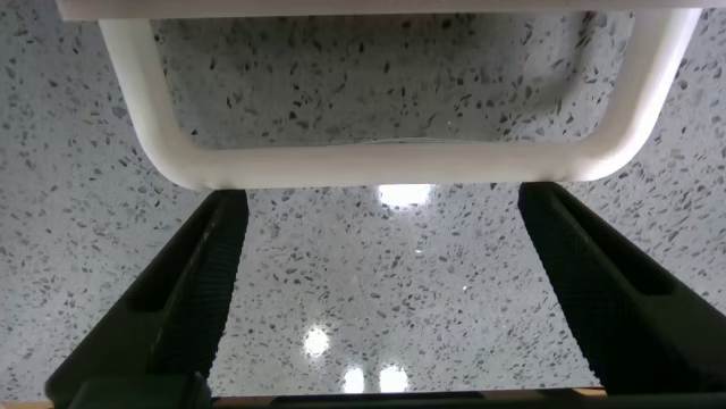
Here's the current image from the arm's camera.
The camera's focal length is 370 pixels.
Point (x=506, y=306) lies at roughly 18.6cm from the camera.
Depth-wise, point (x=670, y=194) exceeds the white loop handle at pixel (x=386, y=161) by 4.9cm.
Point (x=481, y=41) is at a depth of 12.7cm.
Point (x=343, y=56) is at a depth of 12.9cm.
